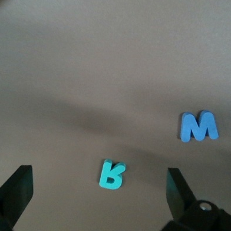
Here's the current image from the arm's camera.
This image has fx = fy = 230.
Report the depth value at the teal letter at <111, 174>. About 26.0 centimetres from the camera.
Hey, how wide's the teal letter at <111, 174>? Best guess: 2.5 centimetres.
